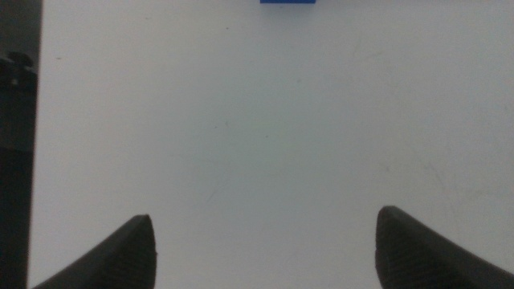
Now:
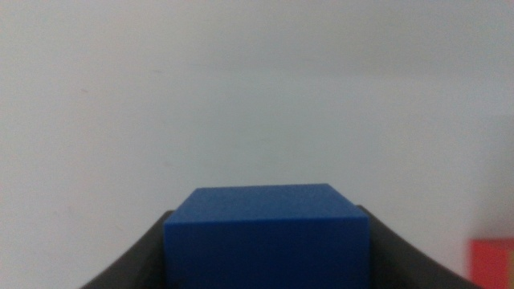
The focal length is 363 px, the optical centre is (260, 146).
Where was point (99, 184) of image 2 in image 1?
[240, 101]
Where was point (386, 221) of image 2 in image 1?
[494, 110]
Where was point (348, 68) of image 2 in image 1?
out of view
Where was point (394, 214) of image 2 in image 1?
[501, 104]
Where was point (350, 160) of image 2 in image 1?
[453, 61]
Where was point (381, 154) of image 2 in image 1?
[480, 54]
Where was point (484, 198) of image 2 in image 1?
out of view
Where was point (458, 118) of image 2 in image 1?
out of view
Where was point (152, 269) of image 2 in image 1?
on the gripper
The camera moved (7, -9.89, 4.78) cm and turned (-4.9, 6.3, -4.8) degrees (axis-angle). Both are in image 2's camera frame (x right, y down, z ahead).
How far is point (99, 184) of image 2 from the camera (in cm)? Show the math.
Match in image 1: (240, 101)
Lens distortion: small
With the camera's turn undone = (240, 101) rotated by (4.9, -6.3, 4.8) degrees = (204, 65)
Disparity in y = 65 - 184 = -119 px
Pixels from centre = 65 - 146 = -81 px
Depth = (focal length * move down - pixels from centre * move ahead) / disparity = (363 * (-9.89) - (-81) * 4.78) / (-119) = (-3590.07 - (-387.18)) / (-119) = -3202.89 / (-119) = 26.9 cm
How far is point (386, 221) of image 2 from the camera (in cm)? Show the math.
Match in image 1: (494, 110)
Lens distortion: small
With the camera's turn undone = (494, 110) rotated by (4.9, -6.3, 4.8) degrees = (446, 99)
Disparity in y = 99 - 221 = -122 px
Pixels from centre = 99 - 146 = -47 px
Depth = (focal length * move down - pixels from centre * move ahead) / disparity = (363 * (-9.89) - (-47) * 4.78) / (-122) = (-3590.07 - (-224.66)) / (-122) = -3365.41 / (-122) = 27.6 cm
